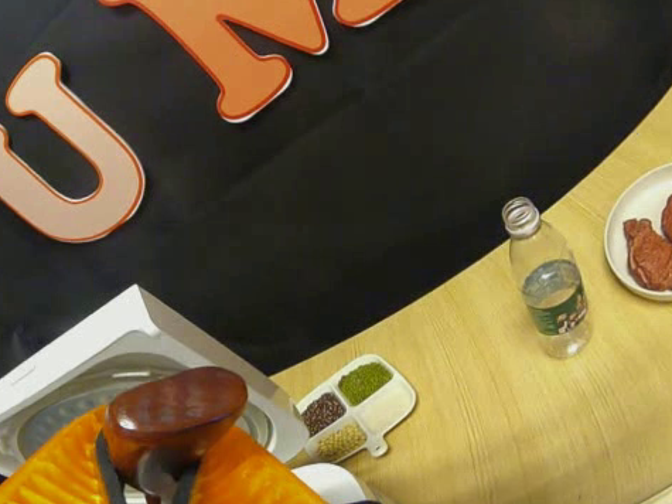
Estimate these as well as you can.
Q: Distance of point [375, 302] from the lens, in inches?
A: ~31.9in
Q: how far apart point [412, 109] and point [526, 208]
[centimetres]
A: ~31.0cm
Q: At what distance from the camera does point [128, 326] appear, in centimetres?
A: ~21.9cm
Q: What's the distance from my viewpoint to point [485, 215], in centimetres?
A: ~74.0cm
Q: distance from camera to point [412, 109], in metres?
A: ~0.630m
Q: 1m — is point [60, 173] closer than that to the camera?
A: Yes
